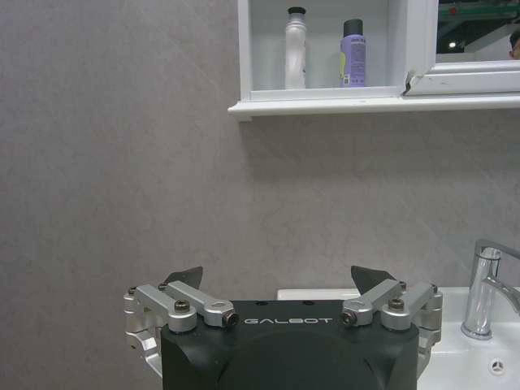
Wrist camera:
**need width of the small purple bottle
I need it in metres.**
0.04 meters

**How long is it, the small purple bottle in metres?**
0.12 meters

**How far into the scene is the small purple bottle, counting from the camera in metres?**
0.56 meters

